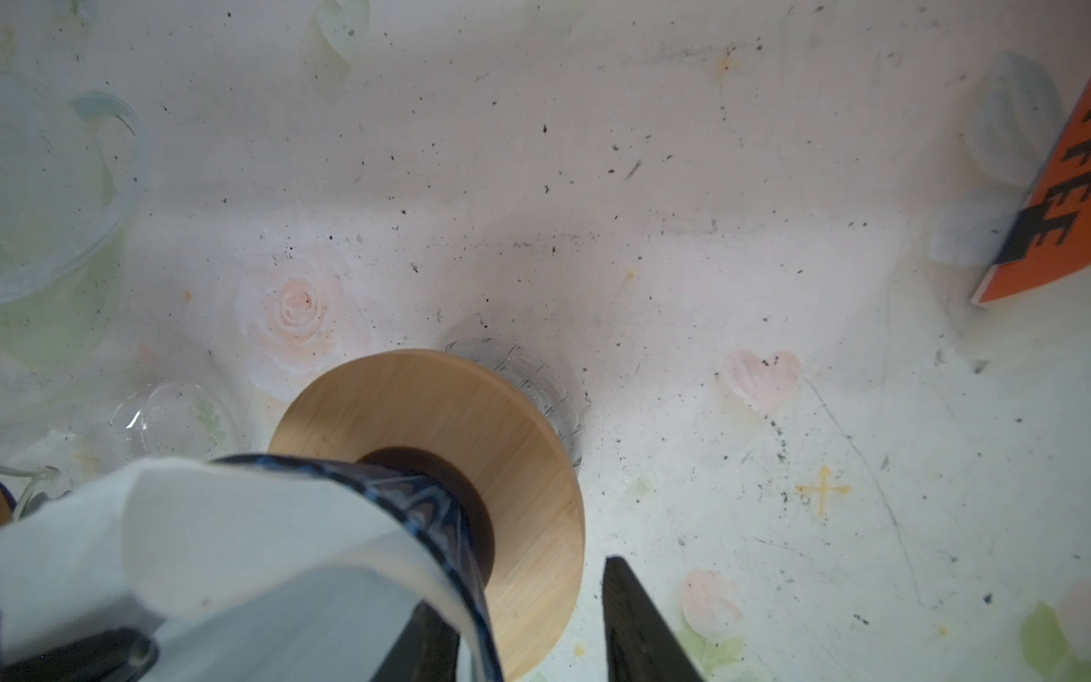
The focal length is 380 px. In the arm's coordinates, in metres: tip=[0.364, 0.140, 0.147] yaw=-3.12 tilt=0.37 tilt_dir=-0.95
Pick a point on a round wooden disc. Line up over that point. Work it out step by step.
Round wooden disc: at (429, 401)
Spot straight below the gripper: (549, 515)
Offset right in the image: about -0.039 m
Offset up in the image: about 0.033 m
Image right, in the arm's axes = (cos(yaw), sin(yaw)) = (cos(-3.12), sin(-3.12)) = (-1.000, -0.022)
Image up, in the arm's axes = (-sin(yaw), cos(yaw)) = (0.022, -1.000)
Move = offset right * image right + offset up * image up = -0.039 * (-1.000, -0.022) + 0.033 * (0.022, -1.000) = (0.040, -0.032) m
Goal = tip + move = (0.364, 0.140) + (0.040, -0.032) = (0.404, 0.108) m
Length of the move = sqrt(0.040^2 + (-0.032)^2) = 0.051 m
Lined up already (within 0.02 m)? 0.051 >= 0.02, so no
